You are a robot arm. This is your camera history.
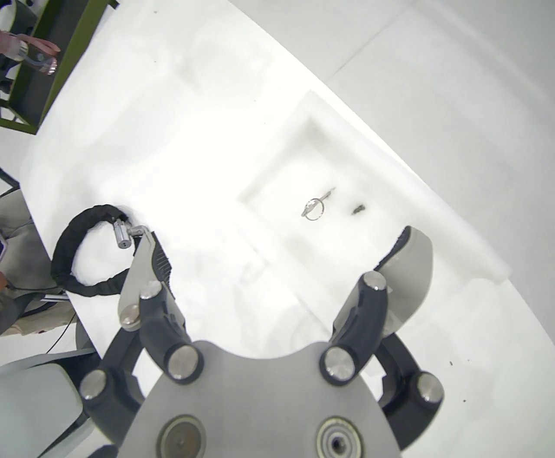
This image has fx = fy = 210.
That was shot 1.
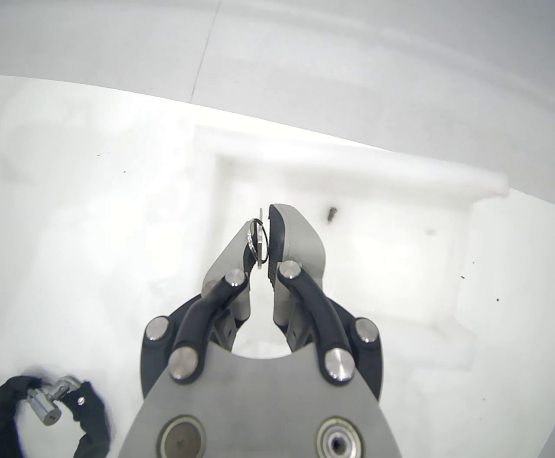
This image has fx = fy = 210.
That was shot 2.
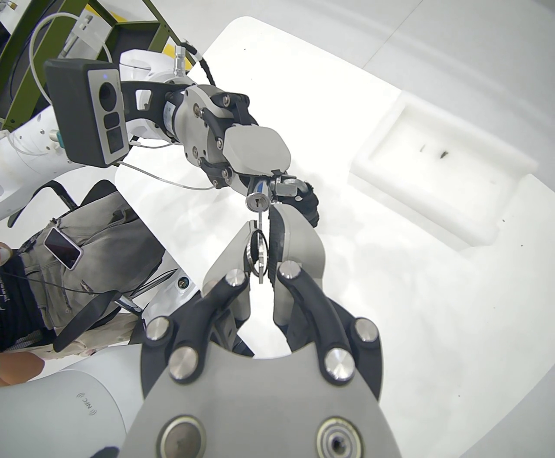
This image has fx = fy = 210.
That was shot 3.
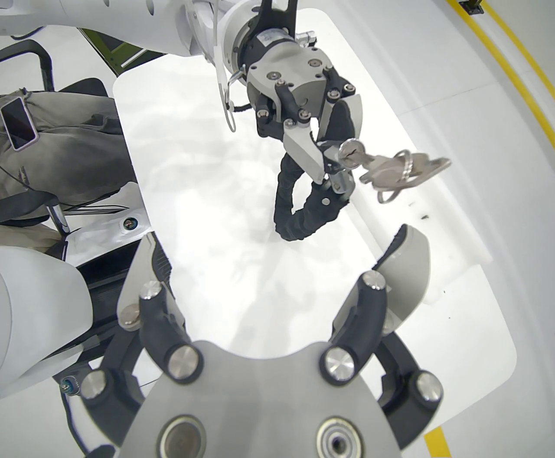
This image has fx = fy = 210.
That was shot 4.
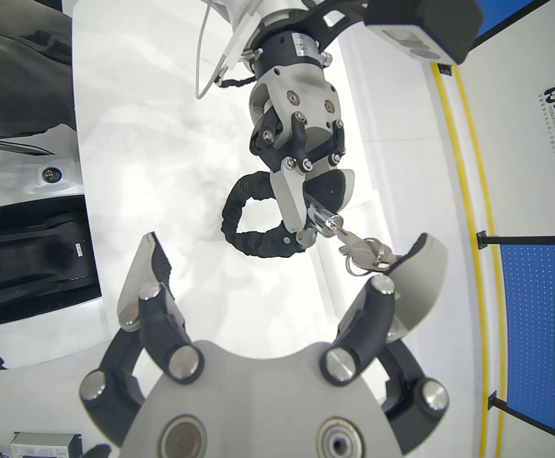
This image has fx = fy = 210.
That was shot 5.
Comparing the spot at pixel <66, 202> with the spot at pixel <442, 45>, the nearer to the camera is the spot at pixel <442, 45>.
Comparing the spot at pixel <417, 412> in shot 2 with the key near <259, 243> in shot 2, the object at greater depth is the spot at pixel <417, 412> in shot 2.
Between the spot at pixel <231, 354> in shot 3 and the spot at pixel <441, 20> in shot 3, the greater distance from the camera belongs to the spot at pixel <441, 20> in shot 3.
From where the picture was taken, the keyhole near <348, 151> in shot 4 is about 13 cm away.
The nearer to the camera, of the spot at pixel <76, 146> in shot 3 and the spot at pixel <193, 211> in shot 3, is the spot at pixel <76, 146> in shot 3.
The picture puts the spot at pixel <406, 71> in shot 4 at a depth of 118 cm.
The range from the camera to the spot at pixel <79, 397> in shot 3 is 27 cm.
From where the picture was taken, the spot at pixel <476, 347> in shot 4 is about 38 cm away.
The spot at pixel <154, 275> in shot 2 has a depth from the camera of 22 cm.
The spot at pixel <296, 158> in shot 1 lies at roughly 26 cm from the camera.
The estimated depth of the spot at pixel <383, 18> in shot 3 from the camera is 103 cm.
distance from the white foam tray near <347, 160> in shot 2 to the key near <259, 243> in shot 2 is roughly 10 cm
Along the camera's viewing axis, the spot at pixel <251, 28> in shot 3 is 51 cm out.
